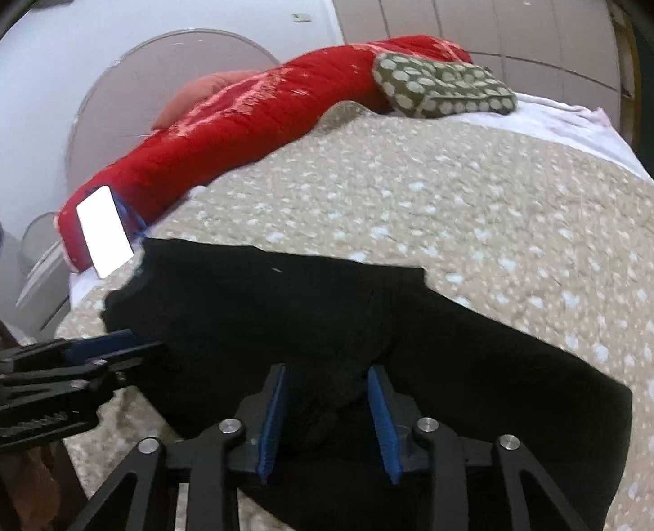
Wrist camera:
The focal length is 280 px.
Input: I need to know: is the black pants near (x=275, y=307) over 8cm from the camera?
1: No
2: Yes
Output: 2
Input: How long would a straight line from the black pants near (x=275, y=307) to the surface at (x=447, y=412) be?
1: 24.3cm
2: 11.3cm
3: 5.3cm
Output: 2
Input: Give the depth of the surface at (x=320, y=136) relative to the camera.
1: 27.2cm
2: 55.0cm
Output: 2
